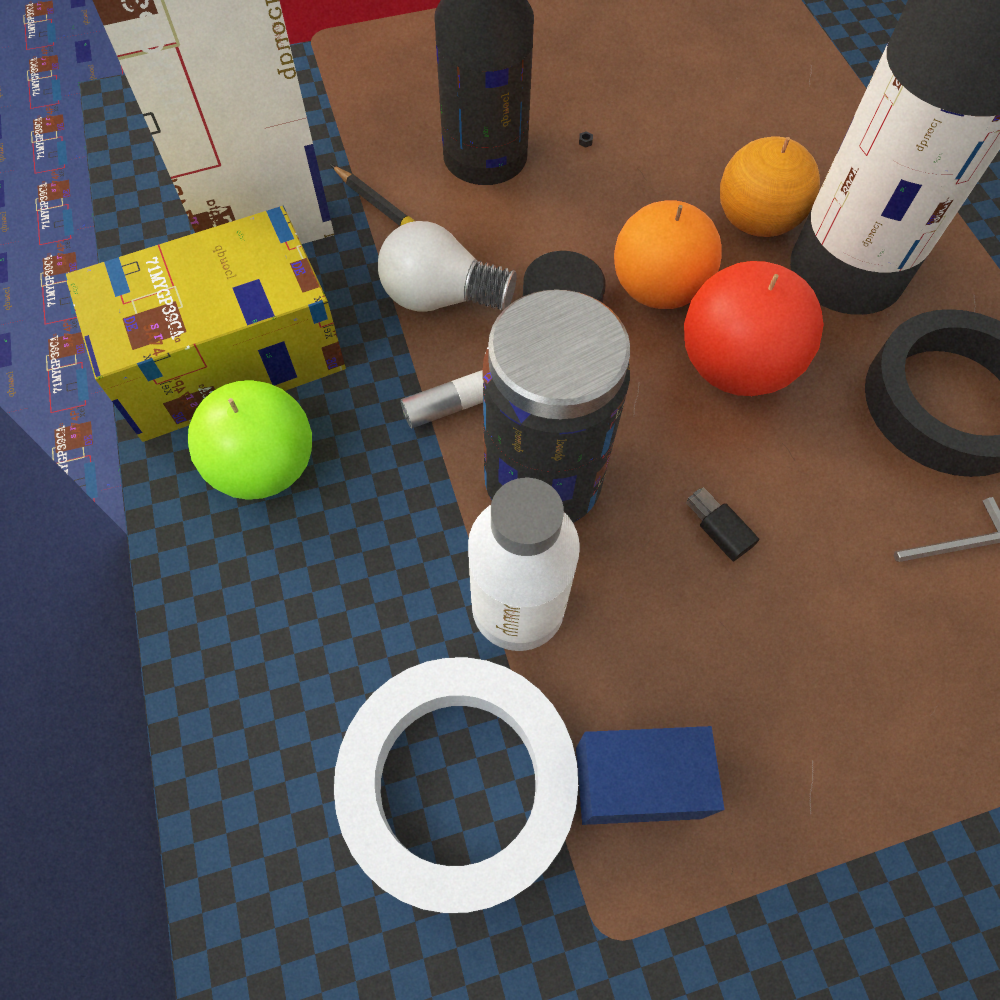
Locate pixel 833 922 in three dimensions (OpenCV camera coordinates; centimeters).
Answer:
(15.4, 19.5, 38.1)

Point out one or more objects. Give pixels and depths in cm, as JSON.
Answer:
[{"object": "battery", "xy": [443, 400], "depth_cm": 48.3}]

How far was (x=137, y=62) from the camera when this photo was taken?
1.360 feet

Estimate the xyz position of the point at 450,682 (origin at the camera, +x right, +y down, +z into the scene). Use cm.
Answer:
(-2.4, 8.9, 40.3)

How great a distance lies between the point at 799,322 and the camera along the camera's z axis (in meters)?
0.45

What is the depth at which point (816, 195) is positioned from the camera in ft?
1.74

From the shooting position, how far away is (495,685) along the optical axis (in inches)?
15.85

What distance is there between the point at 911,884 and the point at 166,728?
36.8 centimetres

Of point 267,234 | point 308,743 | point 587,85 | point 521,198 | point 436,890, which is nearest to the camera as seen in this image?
point 436,890

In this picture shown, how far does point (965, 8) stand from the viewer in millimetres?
367

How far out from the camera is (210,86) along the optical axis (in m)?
0.44

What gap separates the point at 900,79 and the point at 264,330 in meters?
0.35

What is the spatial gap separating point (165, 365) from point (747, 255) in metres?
0.38

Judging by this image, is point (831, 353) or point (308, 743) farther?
point (831, 353)

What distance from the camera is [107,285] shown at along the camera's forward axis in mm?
456

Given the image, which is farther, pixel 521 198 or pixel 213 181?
pixel 521 198

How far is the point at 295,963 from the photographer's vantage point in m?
0.37

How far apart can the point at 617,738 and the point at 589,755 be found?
15 mm
